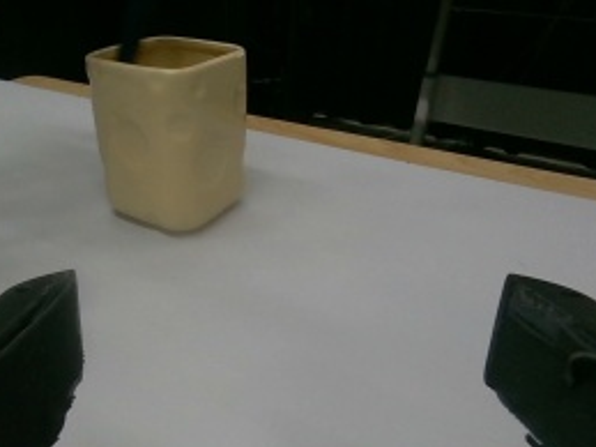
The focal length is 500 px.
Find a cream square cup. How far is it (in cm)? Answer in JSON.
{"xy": [169, 97], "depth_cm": 28.7}
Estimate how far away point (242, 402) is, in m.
0.232
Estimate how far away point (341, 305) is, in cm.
28.8
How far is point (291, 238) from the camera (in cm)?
34.6
